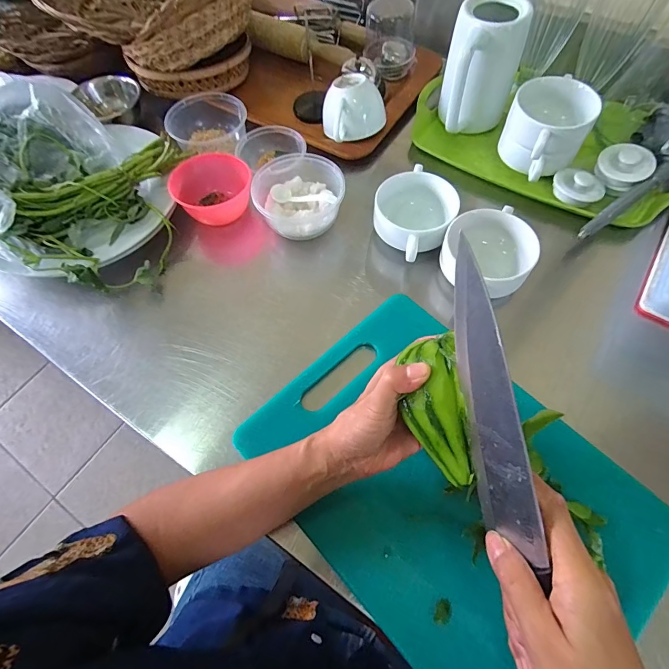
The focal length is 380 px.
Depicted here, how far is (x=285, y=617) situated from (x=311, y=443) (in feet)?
0.88

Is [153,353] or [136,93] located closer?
[153,353]

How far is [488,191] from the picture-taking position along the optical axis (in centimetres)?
54.0

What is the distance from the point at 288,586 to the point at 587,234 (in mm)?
574

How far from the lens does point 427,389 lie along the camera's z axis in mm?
261

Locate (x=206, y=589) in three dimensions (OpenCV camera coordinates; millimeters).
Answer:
(-160, 320, 475)

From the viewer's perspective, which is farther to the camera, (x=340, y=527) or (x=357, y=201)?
(x=357, y=201)

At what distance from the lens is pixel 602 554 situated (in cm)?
31.2

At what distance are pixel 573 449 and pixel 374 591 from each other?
22.2 centimetres

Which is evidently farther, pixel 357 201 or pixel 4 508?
pixel 4 508

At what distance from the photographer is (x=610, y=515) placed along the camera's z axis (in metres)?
0.33

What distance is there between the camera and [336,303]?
0.56 m

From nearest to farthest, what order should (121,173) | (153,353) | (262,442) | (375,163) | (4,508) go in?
(262,442), (153,353), (121,173), (375,163), (4,508)

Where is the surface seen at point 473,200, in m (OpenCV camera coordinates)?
(0.208, -0.201, 0.563)

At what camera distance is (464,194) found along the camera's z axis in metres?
0.57

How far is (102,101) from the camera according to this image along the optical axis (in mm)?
621

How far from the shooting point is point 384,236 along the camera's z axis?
0.47m

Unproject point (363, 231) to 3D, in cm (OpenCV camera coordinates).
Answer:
(4.2, -15.1, 55.4)

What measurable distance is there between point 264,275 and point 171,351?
159 millimetres

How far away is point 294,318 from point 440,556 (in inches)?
13.15

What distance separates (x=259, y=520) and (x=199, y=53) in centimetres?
63.7

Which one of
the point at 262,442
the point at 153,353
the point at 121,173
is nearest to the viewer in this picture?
the point at 262,442

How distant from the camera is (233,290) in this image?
48.9 cm
